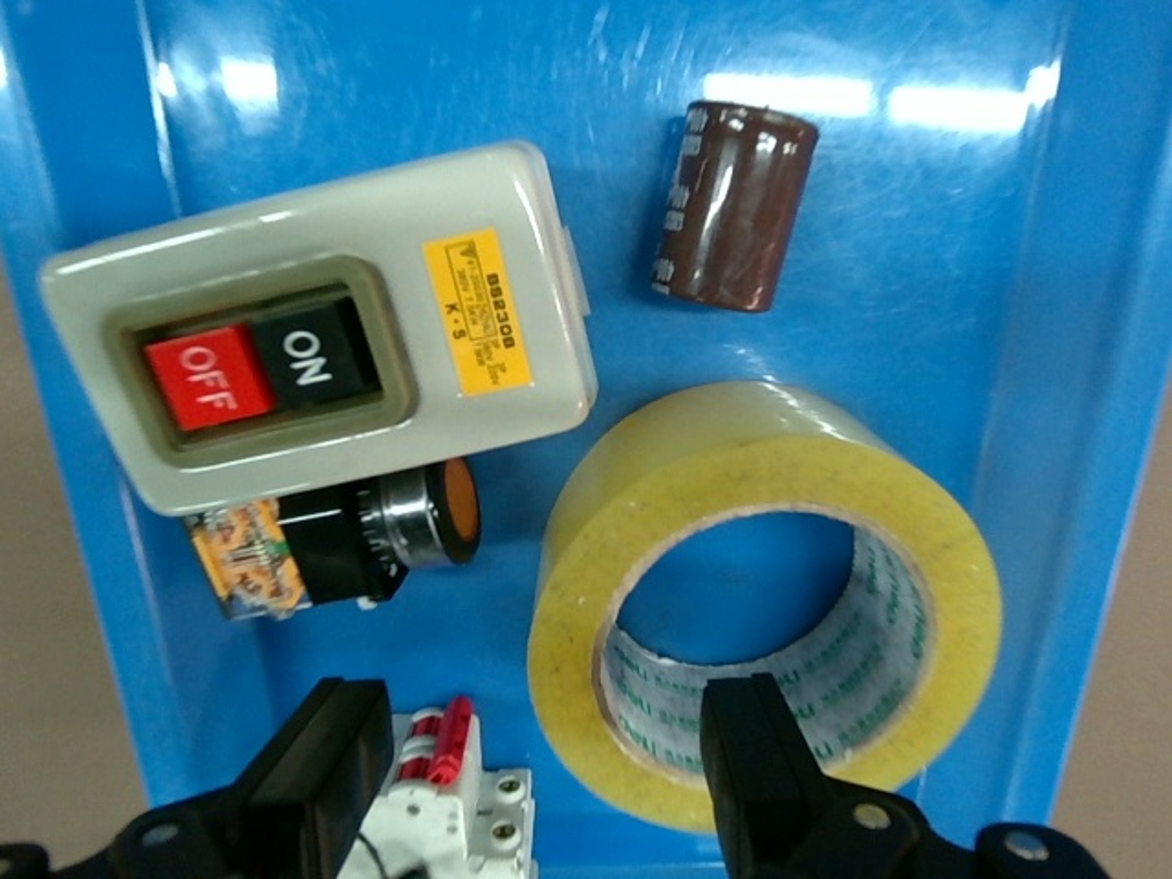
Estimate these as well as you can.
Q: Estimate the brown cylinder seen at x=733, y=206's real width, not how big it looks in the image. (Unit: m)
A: Approx. 0.028 meters.
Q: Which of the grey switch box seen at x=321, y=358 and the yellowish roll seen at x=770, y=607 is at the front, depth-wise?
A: The grey switch box.
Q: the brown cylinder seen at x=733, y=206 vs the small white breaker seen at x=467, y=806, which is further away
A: The small white breaker.
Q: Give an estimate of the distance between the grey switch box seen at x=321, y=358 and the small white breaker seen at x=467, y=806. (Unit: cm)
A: Approx. 14.2 centimeters.
